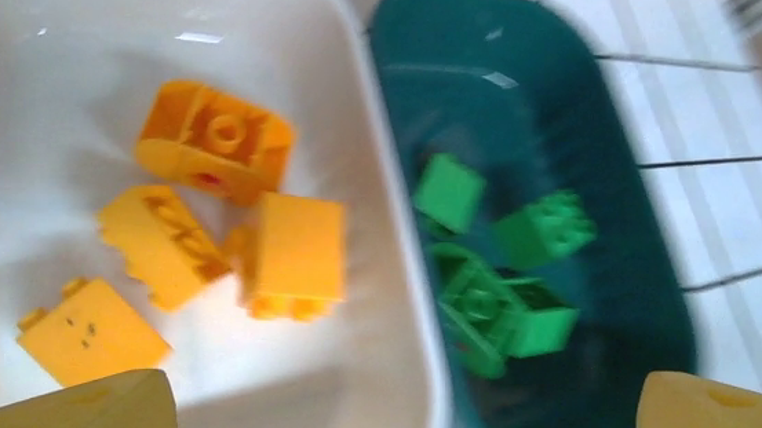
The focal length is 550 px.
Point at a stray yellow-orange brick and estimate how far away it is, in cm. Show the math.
Position in the image: (288, 245)
Opposite edges: (283, 315), (287, 195)
Span in pixels = √((287 − 283)² + (315 − 195)²) = 120 px
Physical span ≈ 4.5 cm
Depth = focal length × physical span ÷ span in pixels = 550 × 4.5 ÷ 120 = 20.6 cm
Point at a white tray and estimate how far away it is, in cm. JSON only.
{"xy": [90, 7], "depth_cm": 23.6}
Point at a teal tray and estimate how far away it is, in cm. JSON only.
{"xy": [491, 83], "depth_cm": 36.5}
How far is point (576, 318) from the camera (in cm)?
33.4
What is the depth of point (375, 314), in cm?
23.9
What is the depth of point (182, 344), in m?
0.228
